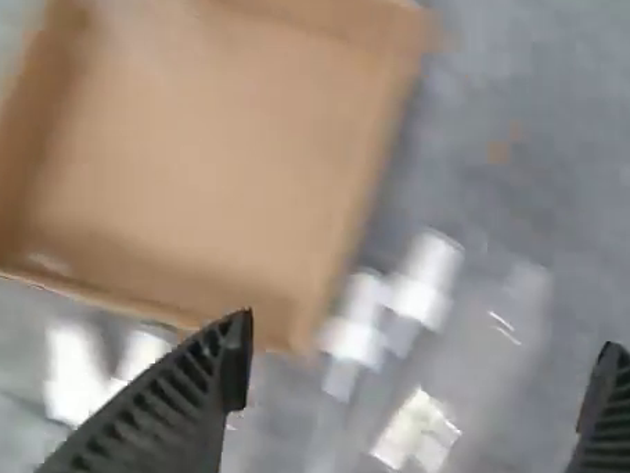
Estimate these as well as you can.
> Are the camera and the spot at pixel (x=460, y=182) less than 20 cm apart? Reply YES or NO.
NO
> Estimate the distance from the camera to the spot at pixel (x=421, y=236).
Close to 29.3 cm.
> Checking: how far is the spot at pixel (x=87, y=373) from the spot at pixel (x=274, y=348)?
It's about 8.6 cm.
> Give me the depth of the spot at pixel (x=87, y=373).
Depth: 28.6 cm.
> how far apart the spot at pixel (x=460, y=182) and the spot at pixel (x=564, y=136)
The distance is about 5.6 cm.
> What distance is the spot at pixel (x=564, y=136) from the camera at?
The depth is 30.0 cm.
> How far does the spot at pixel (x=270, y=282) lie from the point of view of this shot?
Close to 29.7 cm.
